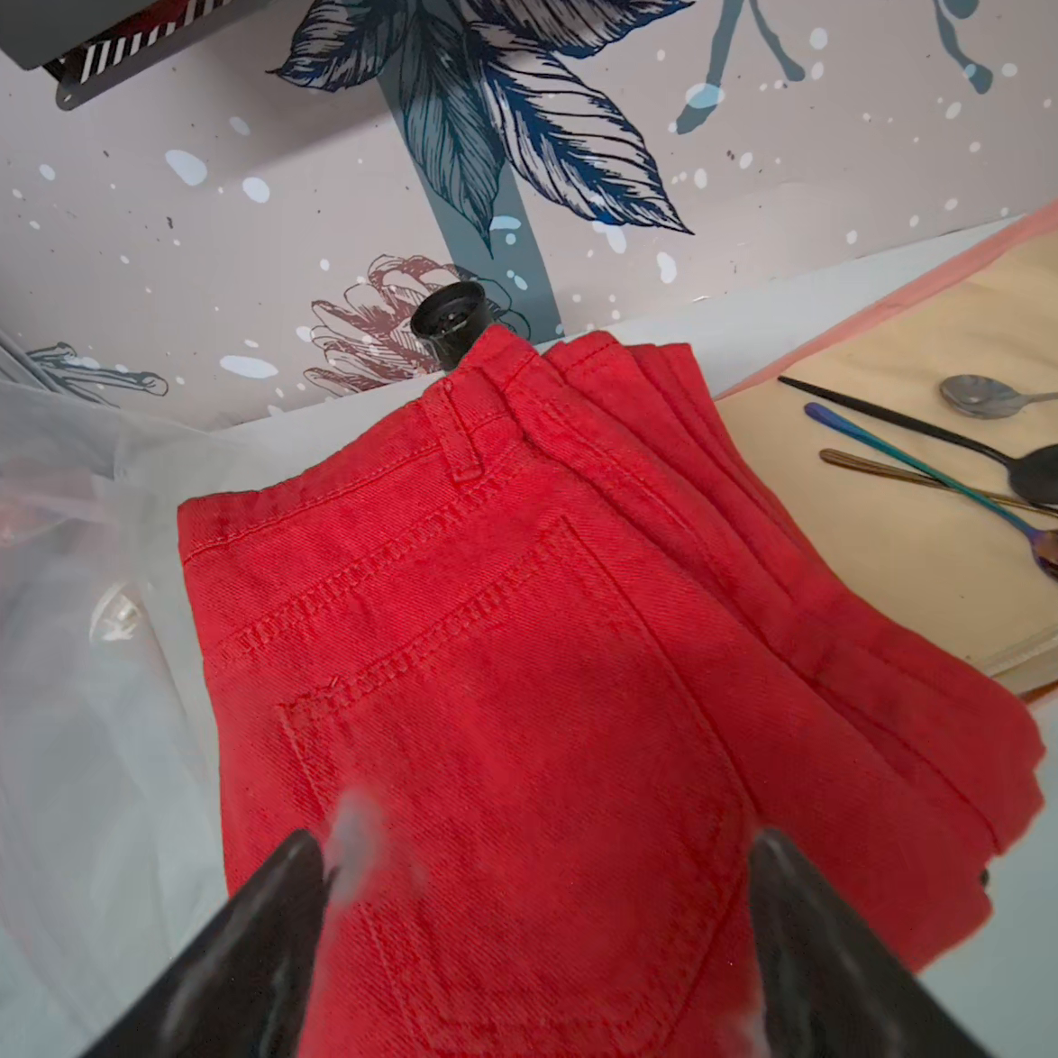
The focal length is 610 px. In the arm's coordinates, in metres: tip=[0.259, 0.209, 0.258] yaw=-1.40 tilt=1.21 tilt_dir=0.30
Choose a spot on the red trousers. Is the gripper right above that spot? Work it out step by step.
Red trousers: at (499, 679)
Where the gripper would land: (634, 944)
Error right in the image ≈ -0.038 m
Error up in the image ≈ 0.074 m
Image right, in the arm's axes = (cos(yaw), sin(yaw)) = (cos(-1.40), sin(-1.40)) = (0.170, -0.985)
Image up, in the arm's axes = (-sin(yaw), cos(yaw)) = (0.985, 0.170)
Move = error right × image right + error up × image up = -0.038 × (0.170, -0.985) + 0.074 × (0.985, 0.170) = (0.066, 0.050) m
New position = tip + move = (0.259, 0.209) + (0.066, 0.050) = (0.325, 0.259) m
Length of the move = √(0.066² + 0.050²) = 0.083 m
Lined up (within 0.02 m)? 0.083 ≥ 0.02, so no
